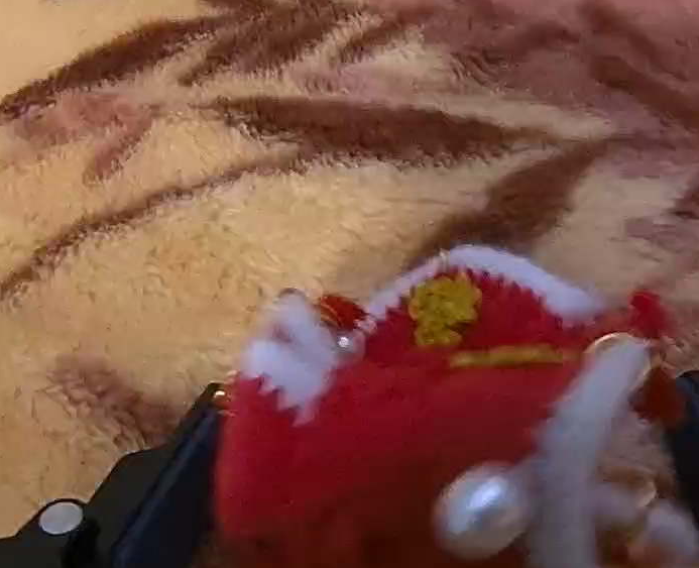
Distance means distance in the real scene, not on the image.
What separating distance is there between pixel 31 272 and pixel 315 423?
0.102 meters

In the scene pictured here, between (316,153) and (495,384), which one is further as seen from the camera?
(316,153)

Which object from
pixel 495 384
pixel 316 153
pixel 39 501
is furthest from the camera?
pixel 316 153

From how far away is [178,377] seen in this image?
119 millimetres

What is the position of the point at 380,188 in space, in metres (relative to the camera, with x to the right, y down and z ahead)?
(0.007, -0.020, 0.132)

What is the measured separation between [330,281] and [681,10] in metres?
0.122

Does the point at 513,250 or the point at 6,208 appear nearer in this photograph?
the point at 513,250

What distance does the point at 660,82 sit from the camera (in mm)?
134

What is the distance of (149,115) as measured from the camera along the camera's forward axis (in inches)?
6.12

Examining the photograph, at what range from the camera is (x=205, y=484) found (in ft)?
0.311

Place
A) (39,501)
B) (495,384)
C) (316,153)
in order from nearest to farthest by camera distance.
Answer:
(495,384) → (39,501) → (316,153)

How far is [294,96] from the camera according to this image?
149 mm

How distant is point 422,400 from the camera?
64mm

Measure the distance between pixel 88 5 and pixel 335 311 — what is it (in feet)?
0.545

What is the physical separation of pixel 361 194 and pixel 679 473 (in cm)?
8.4

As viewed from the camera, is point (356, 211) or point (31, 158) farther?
point (31, 158)

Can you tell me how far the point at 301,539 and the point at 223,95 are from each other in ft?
0.392

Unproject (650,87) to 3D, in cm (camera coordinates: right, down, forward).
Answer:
(7.3, -4.8, 13.3)

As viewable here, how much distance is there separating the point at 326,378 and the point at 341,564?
0.87 inches

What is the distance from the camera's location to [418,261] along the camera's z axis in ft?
0.402

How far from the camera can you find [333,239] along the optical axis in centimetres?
12.8

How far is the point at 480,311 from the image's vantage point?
0.077 m

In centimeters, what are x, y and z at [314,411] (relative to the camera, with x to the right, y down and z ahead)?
(-0.4, 1.5, 7.0)
